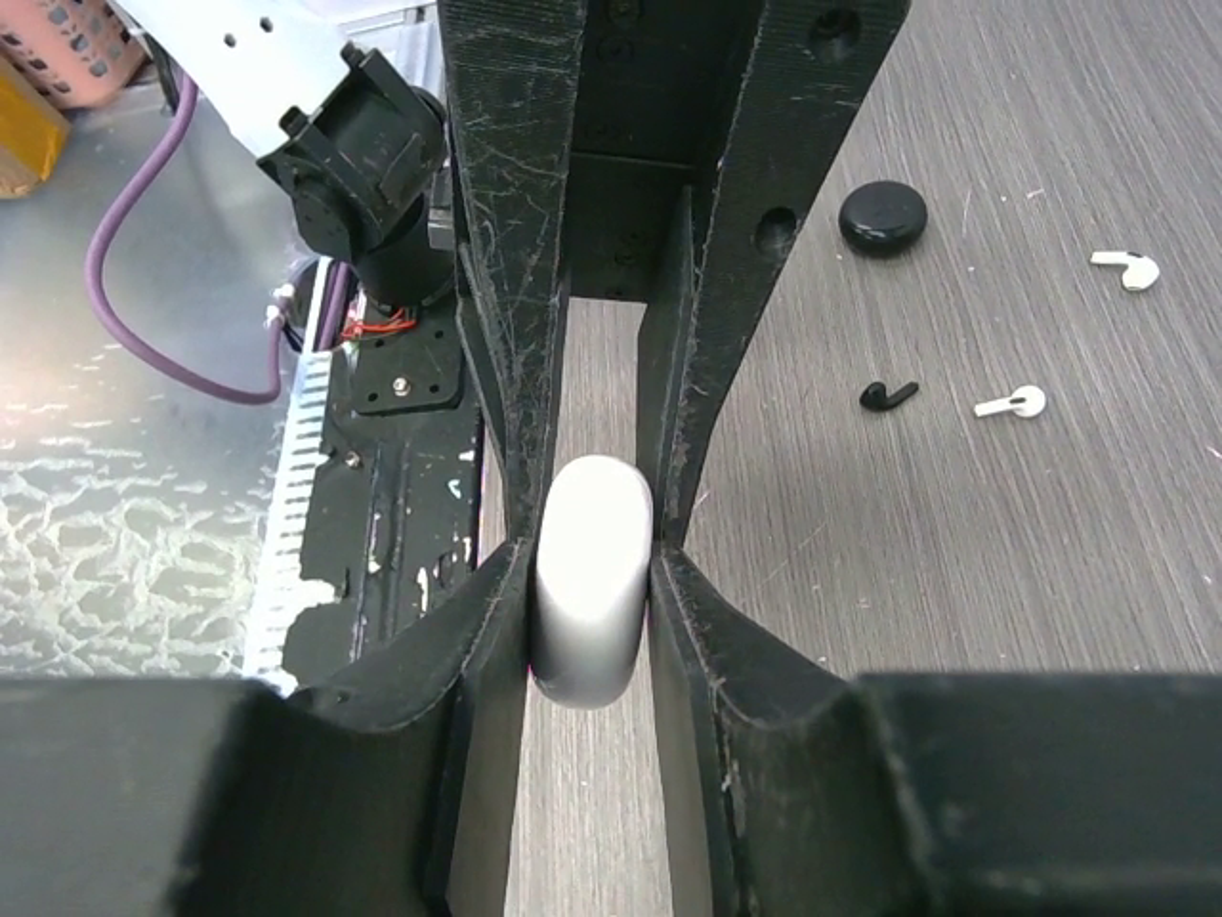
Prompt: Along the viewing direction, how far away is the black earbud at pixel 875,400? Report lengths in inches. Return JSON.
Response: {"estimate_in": 15.3}

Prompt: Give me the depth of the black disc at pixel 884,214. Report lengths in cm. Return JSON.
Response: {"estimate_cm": 42.6}

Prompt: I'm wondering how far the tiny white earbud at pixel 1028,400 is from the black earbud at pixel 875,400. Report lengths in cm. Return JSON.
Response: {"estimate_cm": 7.4}

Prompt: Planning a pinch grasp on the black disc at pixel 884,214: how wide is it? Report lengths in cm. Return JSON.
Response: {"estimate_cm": 4.8}

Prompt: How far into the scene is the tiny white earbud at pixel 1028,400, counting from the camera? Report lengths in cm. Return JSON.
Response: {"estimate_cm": 37.4}

